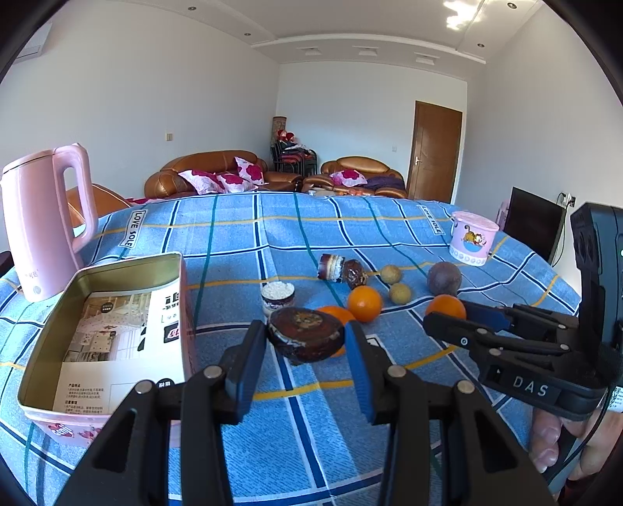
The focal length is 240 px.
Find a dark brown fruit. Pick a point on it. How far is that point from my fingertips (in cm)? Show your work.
Where the fingertips would meet: at (304, 328), depth ≈ 13.1 cm
Dark brown fruit: at (303, 334), depth ≈ 11.1 cm
Forward = object depth - fingertip depth = 11.1 - 13.1 = -2.0 cm
Right of the fingertips ≈ 0.0 cm
Down from the fingertips ≈ -0.2 cm
Total distance = √(forward² + right² + down²) = √((-2.0)² + 0.0² + (-0.2)²) = 2.0 cm
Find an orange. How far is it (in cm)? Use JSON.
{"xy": [364, 303], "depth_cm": 22.3}
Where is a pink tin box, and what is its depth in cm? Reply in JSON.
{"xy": [146, 273], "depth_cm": 23.8}
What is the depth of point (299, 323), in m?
0.118
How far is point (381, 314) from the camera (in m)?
0.245
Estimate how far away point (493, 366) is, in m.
0.077
